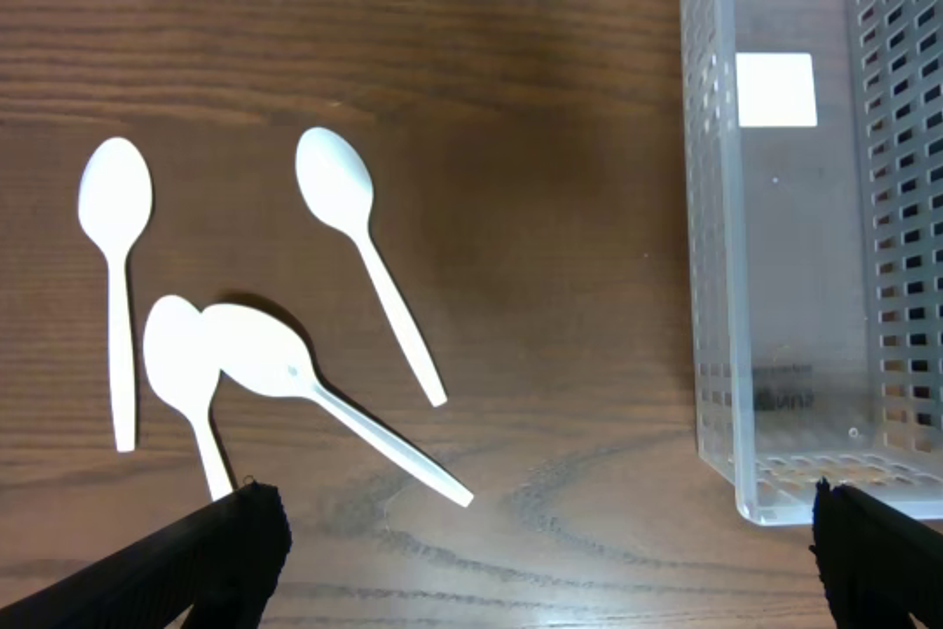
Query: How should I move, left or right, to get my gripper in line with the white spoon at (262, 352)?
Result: left
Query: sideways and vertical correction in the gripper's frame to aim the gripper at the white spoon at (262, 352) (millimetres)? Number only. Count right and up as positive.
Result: [-148, -77]
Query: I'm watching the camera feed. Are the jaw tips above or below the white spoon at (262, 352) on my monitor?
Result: below
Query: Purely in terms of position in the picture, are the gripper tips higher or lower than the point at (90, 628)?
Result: higher
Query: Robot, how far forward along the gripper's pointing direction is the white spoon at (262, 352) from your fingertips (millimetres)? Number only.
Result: 188
